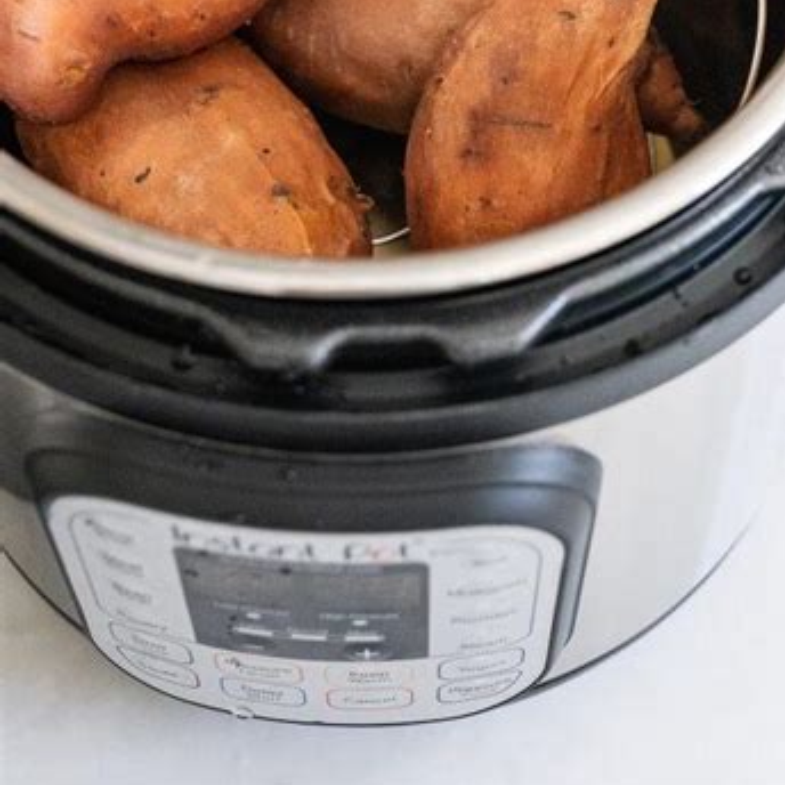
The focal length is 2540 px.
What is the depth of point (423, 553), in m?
0.660
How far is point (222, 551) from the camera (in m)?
0.659
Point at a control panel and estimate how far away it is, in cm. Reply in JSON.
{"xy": [311, 610], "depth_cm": 68.5}
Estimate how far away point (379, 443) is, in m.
0.637
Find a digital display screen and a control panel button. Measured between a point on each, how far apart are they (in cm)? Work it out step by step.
Digital display screen: at (306, 605), depth ≈ 68.3 cm
Control panel button: at (480, 665), depth ≈ 73.5 cm
Offset across the image ≈ 5.3 cm
Depth offset = 73.5 - 68.3 = 5.2 cm
Total distance = sqrt(offset across the image^2 + depth offset^2) = sqrt(5.3^2 + 5.2^2) = 7.4 cm
